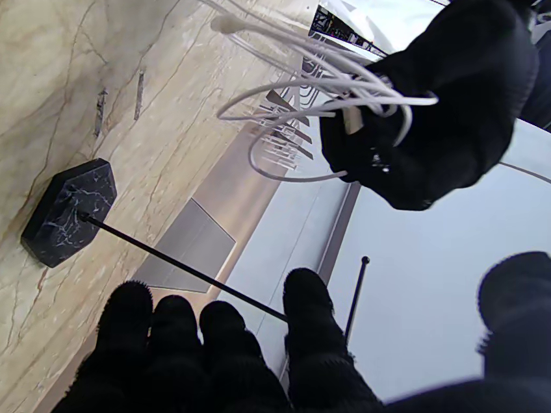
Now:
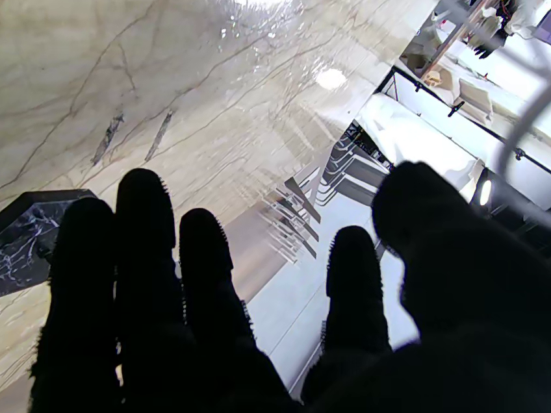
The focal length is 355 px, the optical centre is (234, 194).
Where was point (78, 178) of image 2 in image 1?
[89, 151]
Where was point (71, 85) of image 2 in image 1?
[59, 79]
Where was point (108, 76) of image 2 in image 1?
[83, 61]
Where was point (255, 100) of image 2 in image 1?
[211, 32]
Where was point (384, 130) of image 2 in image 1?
[355, 9]
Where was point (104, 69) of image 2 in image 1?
[79, 57]
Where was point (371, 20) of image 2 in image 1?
out of view
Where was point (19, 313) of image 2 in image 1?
[81, 271]
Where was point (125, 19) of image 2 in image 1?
[81, 10]
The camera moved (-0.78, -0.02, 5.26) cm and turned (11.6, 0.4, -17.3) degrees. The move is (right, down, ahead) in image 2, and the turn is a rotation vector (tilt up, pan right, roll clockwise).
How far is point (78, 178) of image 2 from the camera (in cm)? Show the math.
Same point in image 1: (89, 151)
Lens distortion: small
Corrected for the turn = (89, 151) rotated by (-11.6, -0.4, 17.3) degrees = (97, 181)
Parallax in x = 97 − 78 = 19 px
Pixels from centre = 97 − 234 = -137 px
Depth = (focal length × move right − pixels from centre × move ahead) ÷ parallax = (355 × (-0.78) − (-137) × 5.26) ÷ 19 = (-276.9 − (-720.62)) ÷ 19 = 443.72 ÷ 19 = 23.4 cm
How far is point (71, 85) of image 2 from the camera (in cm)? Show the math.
Same point in image 1: (59, 79)
Lens distortion: small
Corrected for the turn = (59, 79) rotated by (-11.6, -0.4, 17.3) degrees = (95, 109)
Parallax in x = 95 − 71 = 24 px
Pixels from centre = 95 − 234 = -139 px
Depth = (focal length × move right − pixels from centre × move ahead) ÷ parallax = (355 × (-0.78) − (-139) × 5.26) ÷ 24 = (-276.9 − (-731.14)) ÷ 24 = 454.24 ÷ 24 = 18.9 cm
